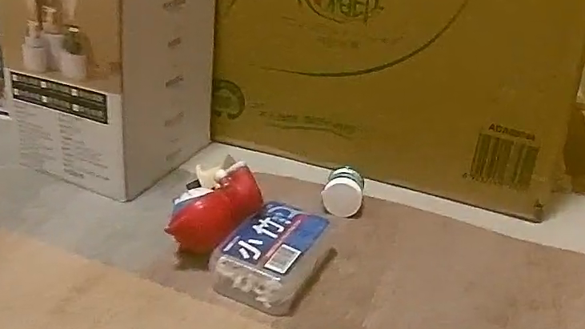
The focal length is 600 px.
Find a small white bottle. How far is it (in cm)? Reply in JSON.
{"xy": [342, 190], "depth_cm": 45.7}
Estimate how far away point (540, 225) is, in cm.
47.0
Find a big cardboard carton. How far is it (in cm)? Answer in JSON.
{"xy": [388, 41], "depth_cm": 44.8}
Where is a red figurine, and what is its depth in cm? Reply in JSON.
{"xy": [214, 212], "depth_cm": 38.5}
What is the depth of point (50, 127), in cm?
47.0
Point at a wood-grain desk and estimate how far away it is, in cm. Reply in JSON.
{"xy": [444, 298], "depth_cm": 38.8}
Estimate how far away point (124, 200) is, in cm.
46.7
